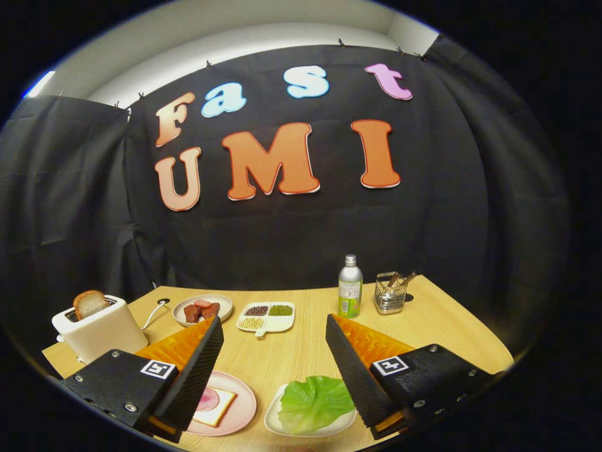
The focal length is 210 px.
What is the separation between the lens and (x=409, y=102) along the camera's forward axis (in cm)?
65.5

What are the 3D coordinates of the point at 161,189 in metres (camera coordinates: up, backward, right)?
(0.231, -0.878, -0.715)

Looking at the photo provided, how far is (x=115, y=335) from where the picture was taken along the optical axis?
23.1cm

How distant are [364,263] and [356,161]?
17.58 inches

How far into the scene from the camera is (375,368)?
6.5 centimetres

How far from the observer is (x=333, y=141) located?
727 millimetres

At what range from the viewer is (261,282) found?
85.2 cm

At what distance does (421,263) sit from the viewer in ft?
2.450

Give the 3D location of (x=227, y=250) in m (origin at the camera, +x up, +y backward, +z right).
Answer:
(-0.122, -0.859, -0.323)

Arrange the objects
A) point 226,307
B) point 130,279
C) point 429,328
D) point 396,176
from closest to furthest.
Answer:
1. point 429,328
2. point 226,307
3. point 396,176
4. point 130,279

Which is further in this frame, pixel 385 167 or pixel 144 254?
pixel 144 254

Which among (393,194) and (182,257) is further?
(182,257)

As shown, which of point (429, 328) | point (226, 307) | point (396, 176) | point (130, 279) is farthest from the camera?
point (130, 279)

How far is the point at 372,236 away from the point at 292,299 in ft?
1.307

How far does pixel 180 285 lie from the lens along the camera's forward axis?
969 mm

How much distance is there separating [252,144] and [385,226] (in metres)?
0.646

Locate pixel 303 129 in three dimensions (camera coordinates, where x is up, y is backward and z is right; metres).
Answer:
(0.438, -0.730, 0.023)

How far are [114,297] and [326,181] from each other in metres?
0.794

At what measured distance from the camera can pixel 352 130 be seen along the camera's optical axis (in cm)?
71.0

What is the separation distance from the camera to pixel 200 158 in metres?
0.818

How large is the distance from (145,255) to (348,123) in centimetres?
126.6

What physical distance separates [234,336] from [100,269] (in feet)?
3.009

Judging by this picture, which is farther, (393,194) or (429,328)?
(393,194)
